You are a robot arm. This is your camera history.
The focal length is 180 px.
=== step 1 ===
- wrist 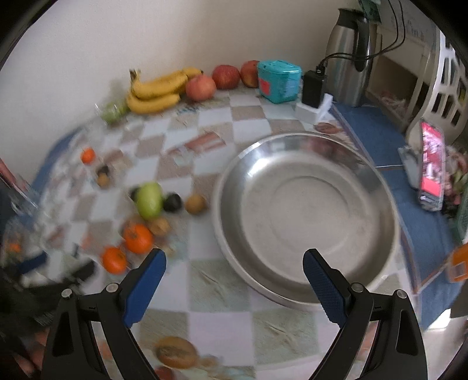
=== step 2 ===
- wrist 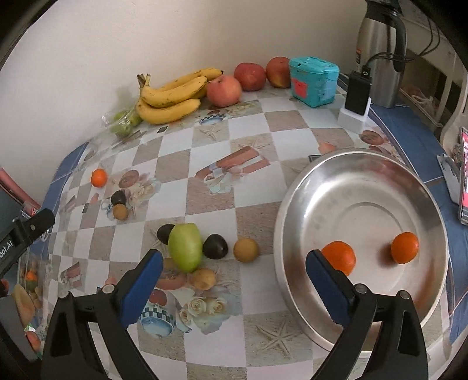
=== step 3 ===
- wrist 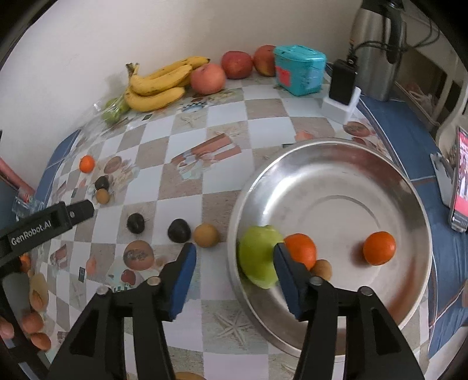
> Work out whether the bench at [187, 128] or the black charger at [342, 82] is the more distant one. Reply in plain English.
Looks like the bench.
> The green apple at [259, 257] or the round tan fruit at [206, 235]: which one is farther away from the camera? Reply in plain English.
Looks like the round tan fruit.
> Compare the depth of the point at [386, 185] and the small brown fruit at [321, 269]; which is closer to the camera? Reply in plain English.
The small brown fruit at [321, 269] is closer.
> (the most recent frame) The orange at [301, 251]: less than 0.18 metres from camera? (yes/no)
yes
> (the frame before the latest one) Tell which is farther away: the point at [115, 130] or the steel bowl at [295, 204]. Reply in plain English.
Looks like the point at [115, 130].
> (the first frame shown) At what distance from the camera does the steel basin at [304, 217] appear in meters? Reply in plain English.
The depth is 0.206 metres.
